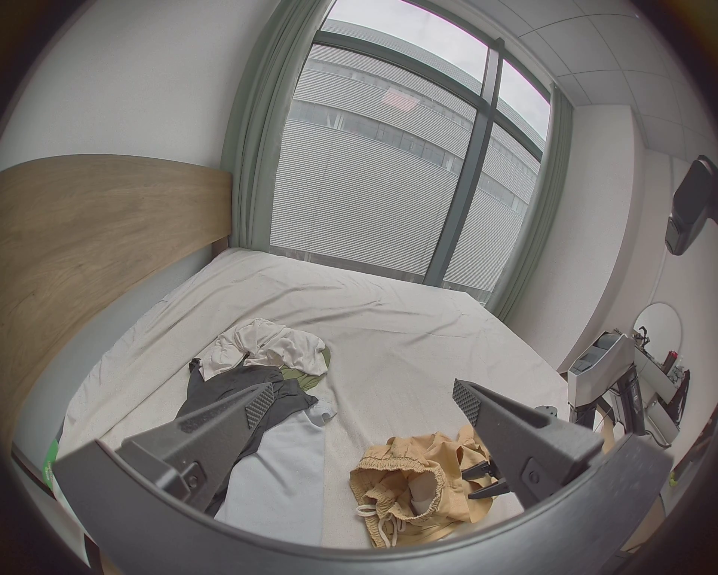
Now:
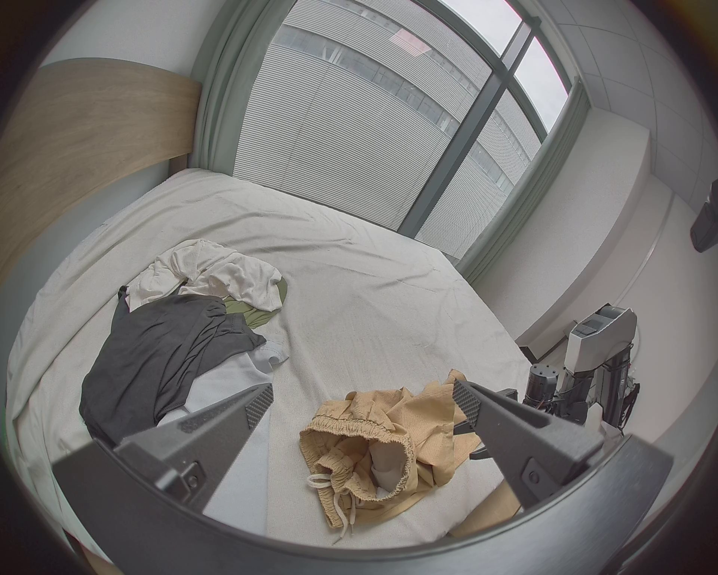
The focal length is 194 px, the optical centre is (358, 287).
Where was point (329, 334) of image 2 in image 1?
[369, 391]
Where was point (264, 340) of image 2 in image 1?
[316, 400]
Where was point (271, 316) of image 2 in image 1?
[319, 379]
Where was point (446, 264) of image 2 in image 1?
[474, 306]
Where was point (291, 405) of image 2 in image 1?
[341, 451]
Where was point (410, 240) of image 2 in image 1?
[435, 289]
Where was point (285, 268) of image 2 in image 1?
[327, 336]
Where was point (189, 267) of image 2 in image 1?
[251, 343]
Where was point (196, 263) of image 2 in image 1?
[256, 340]
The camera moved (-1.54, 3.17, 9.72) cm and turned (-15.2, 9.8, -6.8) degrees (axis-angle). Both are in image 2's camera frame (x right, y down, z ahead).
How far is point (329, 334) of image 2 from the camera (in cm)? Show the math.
In image 1: (369, 391)
Lens distortion: too large to triangulate
Depth by eye ≈ 44.5 cm
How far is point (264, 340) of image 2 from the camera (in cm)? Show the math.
In image 1: (316, 400)
Lens distortion: too large to triangulate
Depth by eye ≈ 33.1 cm
